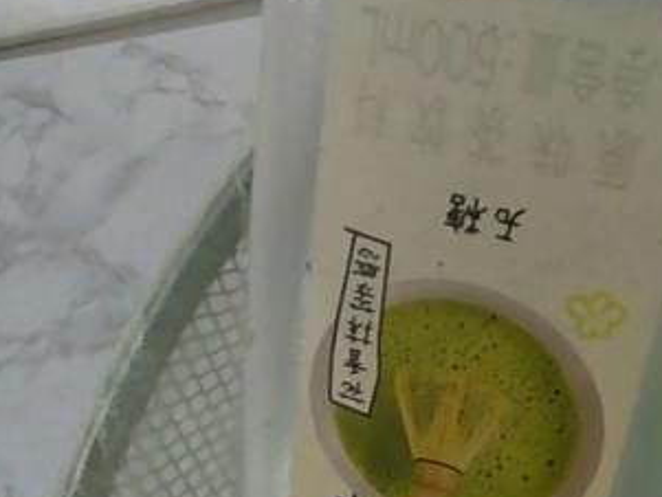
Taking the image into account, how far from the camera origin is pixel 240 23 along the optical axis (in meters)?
0.579

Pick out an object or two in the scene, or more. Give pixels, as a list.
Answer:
- pale bottle (500, 117)

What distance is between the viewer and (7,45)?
743 millimetres

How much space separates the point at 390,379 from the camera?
0.086 metres

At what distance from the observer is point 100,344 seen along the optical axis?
569 mm

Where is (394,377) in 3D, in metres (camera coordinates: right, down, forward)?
(0.006, 0.013, 0.086)

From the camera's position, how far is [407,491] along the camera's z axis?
3.50 inches

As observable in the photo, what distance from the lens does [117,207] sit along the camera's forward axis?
59.6 cm

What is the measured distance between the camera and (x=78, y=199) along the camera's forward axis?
62.4cm

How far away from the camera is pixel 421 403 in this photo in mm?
86
